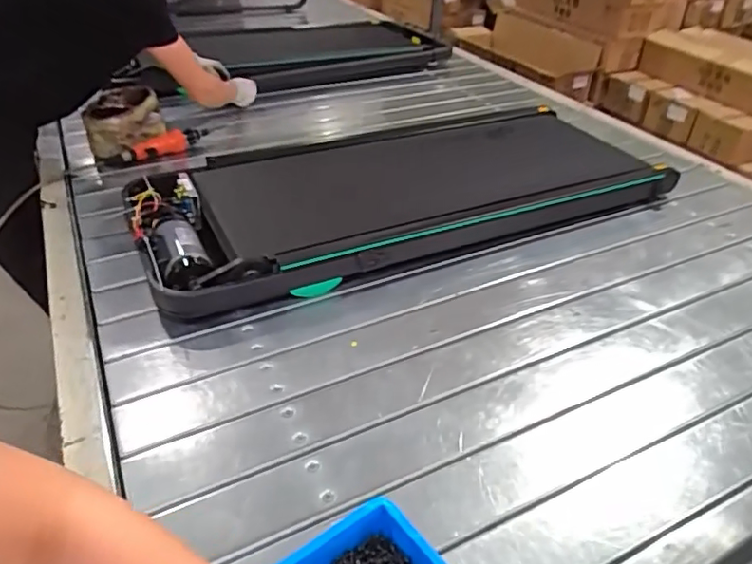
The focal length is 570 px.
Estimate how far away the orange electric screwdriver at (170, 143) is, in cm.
145.2
